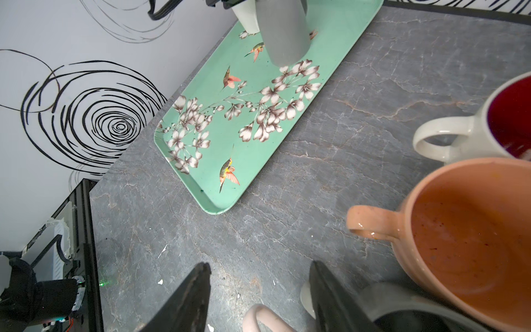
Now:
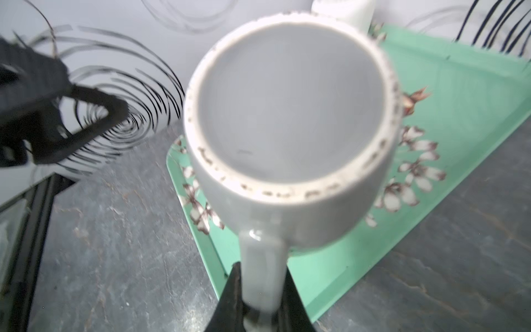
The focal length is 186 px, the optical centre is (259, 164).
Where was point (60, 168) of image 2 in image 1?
[87, 174]
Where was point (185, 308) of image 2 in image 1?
[182, 217]
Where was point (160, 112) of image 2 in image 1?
[145, 111]
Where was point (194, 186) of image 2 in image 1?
[175, 150]
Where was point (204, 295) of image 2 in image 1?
[192, 206]
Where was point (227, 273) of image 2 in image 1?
[202, 189]
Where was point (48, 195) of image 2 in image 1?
[84, 194]
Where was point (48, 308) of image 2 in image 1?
[105, 250]
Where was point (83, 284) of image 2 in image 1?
[122, 230]
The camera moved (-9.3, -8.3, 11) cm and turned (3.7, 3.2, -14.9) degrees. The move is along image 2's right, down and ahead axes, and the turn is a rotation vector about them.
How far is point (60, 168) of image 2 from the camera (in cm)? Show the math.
Match in image 1: (87, 174)
Lens distortion: small
Without the rotation = (87, 174) rotated by (-3.7, -3.2, 14.9) degrees = (69, 138)
Shift in y = 138 - 168 = -30 px
Pixels from centre = 138 - 164 = -26 px
Depth = (focal length · move down - pixels from centre · move ahead) / shift = (186 · (-8.3) - (-26) · 11) / (-30) = (-1543.8 - (-286)) / (-30) = -1257.8 / (-30) = 41.9 cm
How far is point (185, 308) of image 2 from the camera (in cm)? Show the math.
Match in image 1: (182, 217)
Lens distortion: small, but non-square pixels can throw off triangulation
Depth ≈ 20.7 cm
